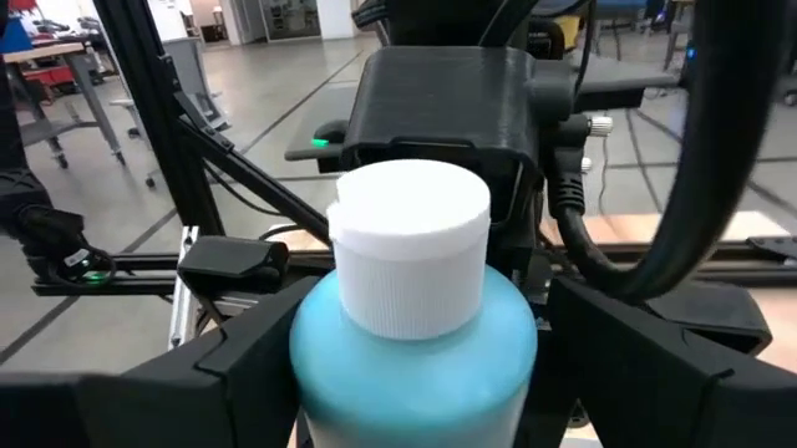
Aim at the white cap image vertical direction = up
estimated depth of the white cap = 2.4 inches
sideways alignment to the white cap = left: 0.3 inches
